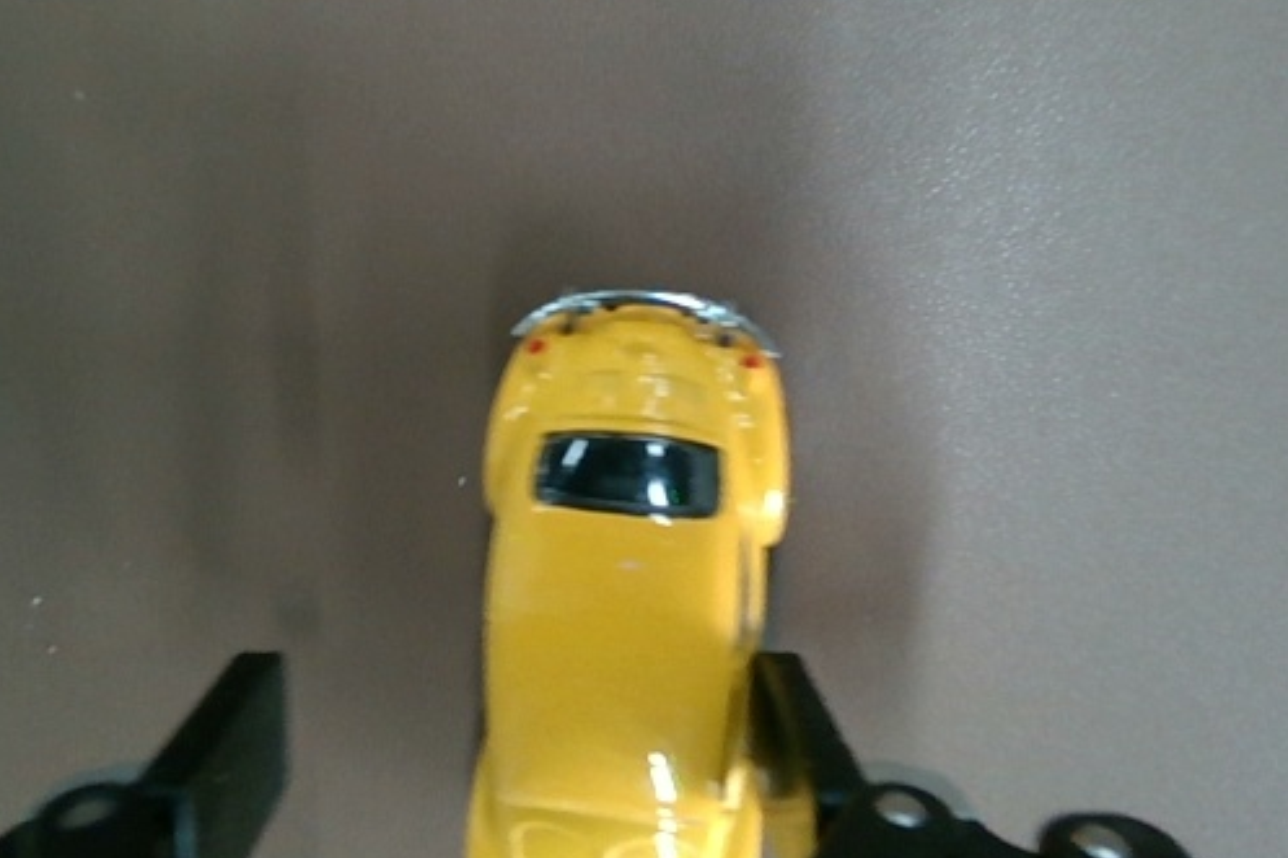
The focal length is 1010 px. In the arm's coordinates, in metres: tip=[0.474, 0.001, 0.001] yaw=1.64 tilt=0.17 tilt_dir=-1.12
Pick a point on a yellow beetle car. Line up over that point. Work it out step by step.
Yellow beetle car: pixel (638, 460)
Where the gripper would land: (517, 684)
Offset right in the picture ≈ 0.022 m
Offset up in the picture ≈ 0.045 m
Picture right, in the arm's axes = (cos(yaw), sin(yaw)) = (cos(1.64), sin(1.64)) = (-0.069, 0.998)
Picture up, in the arm's axes = (-sin(yaw), cos(yaw)) = (-0.998, -0.069)
Move = offset right · picture right + offset up · picture up = 0.022 · (-0.069, 0.998) + 0.045 · (-0.998, -0.069) = (-0.046, 0.019) m
Target = tip + move = (0.474, 0.001) + (-0.046, 0.019) = (0.428, 0.020) m
Length of the move = √((-0.046)² + 0.019²) = 0.050 m
Already lined up (within 0.02 m)? 0.050 ≥ 0.02, so no
